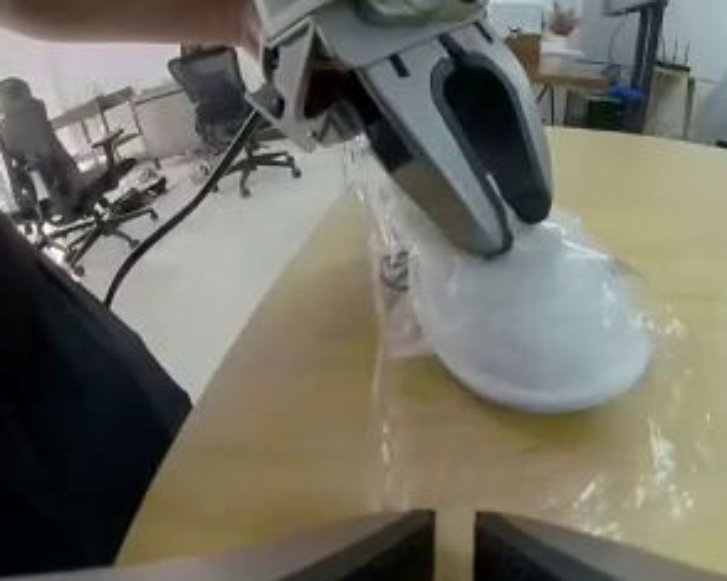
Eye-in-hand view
1. Estimate how far from the lens pixel column 621, row 255 is. Report lengths in meters. Answer in a sentence.
Pixel column 621, row 255 appears at a camera distance of 0.205m.
2. Need depth of pixel column 377, row 72 from the camera. Report lengths in meters. Answer in a sentence.
Along the camera's viewing axis, pixel column 377, row 72 is 0.142m out.
3. What's the straight distance from pixel column 705, row 105 over to pixel column 527, row 43? Report lengths in meters. Answer in a sentence.
The 3D distance between pixel column 705, row 105 and pixel column 527, row 43 comes to 2.437m.
